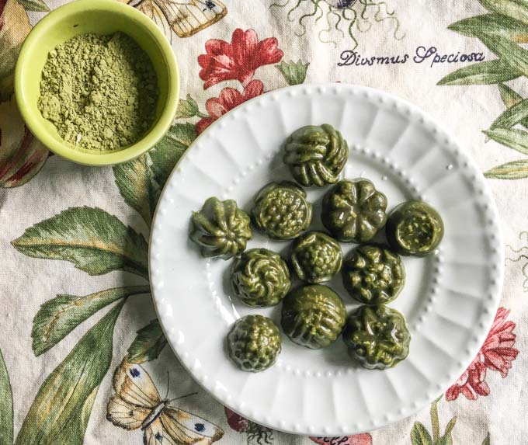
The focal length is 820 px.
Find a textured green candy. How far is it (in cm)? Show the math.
Location: (376, 336)
Opposite edges: (348, 318), (406, 356)
Size in the image = √((406 - 348)² + (356 - 318)²) = 69 px
Physical size ≈ 3.3 cm
Distance = focal length × physical size / size in the image = 820 × 3.3 / 69 = 39.2 cm
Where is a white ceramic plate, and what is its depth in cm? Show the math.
Location: (426, 295)
Opposite edges: (159, 317), (495, 208)
Size in the image = √((495 - 159)² + (317 - 208)²) = 353 px
Physical size ≈ 17.4 cm
Distance = focal length × physical size / size in the image = 820 × 17.4 / 353 = 40.4 cm
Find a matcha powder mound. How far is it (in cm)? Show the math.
Location: (99, 92)
Opposite edges: (52, 50), (144, 133)
Size in the image = √((144 - 52)² + (133 - 50)²) = 124 px
Physical size ≈ 5.9 cm
Distance = focal length × physical size / size in the image = 820 × 5.9 / 124 = 39.0 cm
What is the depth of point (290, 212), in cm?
39.4
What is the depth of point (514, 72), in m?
0.42
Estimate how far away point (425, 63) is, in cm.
41.7
